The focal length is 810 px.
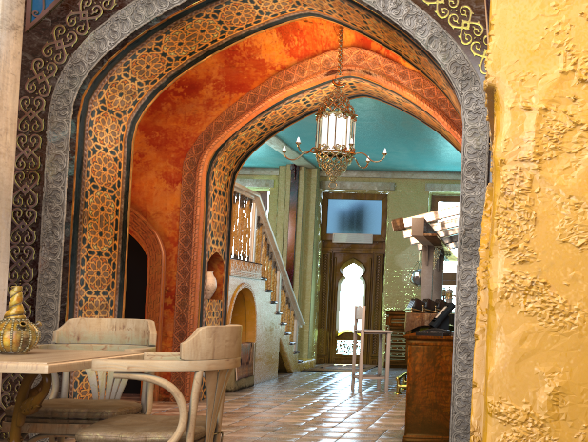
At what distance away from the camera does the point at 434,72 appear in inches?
320

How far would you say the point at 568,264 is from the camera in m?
1.56

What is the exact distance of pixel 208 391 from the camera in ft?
13.7

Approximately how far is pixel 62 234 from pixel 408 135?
801cm

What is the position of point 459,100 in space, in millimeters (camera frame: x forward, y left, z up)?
(7487, -1485, 1123)

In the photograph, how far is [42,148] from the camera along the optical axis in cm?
842

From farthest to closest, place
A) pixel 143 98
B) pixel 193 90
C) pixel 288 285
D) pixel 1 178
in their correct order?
1. pixel 288 285
2. pixel 193 90
3. pixel 143 98
4. pixel 1 178

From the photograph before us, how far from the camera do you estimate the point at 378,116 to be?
44.6ft

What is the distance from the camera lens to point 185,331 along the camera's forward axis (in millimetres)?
11246

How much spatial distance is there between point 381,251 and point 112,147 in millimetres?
10538

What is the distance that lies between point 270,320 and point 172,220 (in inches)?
144

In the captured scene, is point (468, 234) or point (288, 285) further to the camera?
point (288, 285)

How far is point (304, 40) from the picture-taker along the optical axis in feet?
36.4

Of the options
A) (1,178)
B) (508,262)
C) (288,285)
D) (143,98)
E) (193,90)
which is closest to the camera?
(508,262)

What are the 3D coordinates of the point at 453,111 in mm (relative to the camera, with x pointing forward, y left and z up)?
(10686, -2047, 1451)

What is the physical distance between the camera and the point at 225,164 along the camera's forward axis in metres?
12.0

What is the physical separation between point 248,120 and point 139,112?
223 cm

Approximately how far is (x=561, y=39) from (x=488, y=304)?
562 mm

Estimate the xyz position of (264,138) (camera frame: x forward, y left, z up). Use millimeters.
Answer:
(12376, 395, 1180)

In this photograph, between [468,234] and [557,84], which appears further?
[468,234]

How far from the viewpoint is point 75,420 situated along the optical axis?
493 cm

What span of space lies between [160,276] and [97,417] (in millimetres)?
6541
